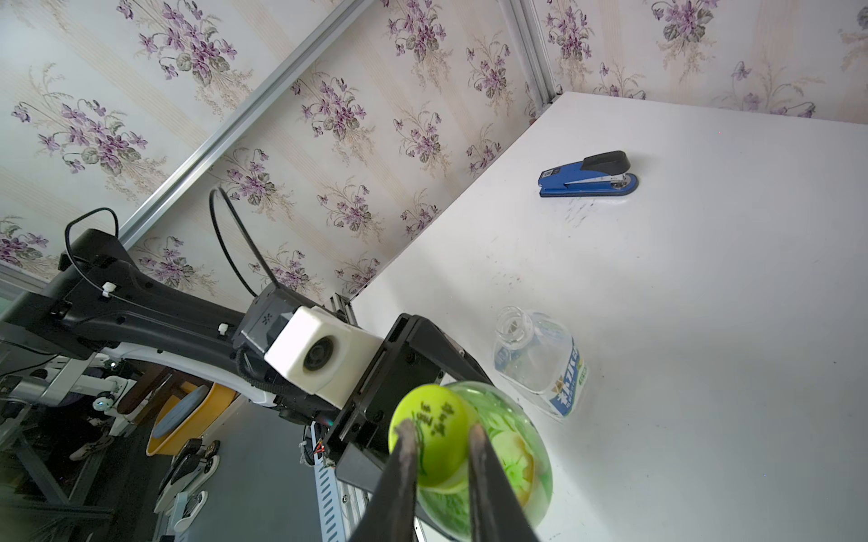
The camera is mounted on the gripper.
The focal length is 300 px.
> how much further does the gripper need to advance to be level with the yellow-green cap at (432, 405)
Looks like 0.5 centimeters.
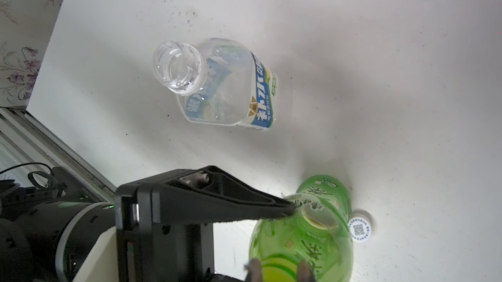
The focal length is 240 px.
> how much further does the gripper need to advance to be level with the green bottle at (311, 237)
Looks like 3.8 centimeters.
